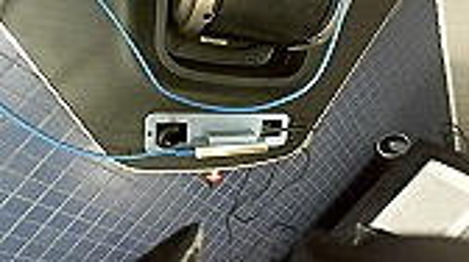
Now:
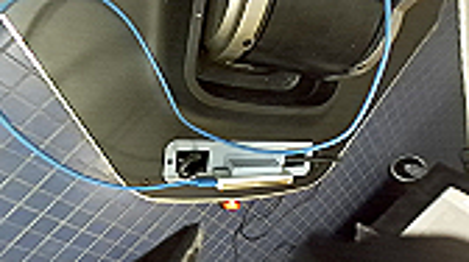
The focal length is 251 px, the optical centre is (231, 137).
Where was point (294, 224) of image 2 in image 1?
[286, 204]
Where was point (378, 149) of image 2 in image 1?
[363, 127]
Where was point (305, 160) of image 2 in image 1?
[282, 130]
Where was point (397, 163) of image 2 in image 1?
[383, 140]
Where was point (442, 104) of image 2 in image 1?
[423, 81]
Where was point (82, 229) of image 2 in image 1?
[77, 217]
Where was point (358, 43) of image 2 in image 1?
[315, 10]
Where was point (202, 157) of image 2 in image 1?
[180, 129]
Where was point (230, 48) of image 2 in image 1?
[192, 21]
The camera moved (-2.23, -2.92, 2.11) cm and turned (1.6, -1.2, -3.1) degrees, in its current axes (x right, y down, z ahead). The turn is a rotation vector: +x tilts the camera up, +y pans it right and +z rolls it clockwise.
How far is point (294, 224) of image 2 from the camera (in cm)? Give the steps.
In image 1: (286, 204)
Lens distortion: small
Corrected for the turn = (286, 204) rotated by (-1.6, 1.2, 3.1) degrees = (288, 215)
Disparity in y = 215 - 224 = -9 px, too small to triangulate
Estimated depth ≈ 100.2 cm
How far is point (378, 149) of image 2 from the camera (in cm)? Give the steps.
In image 1: (363, 127)
Lens distortion: small
Corrected for the turn = (363, 127) rotated by (-1.6, 1.2, 3.1) degrees = (370, 141)
Disparity in x = 370 - 378 = -8 px, too small to triangulate
Estimated depth ≈ 104.2 cm
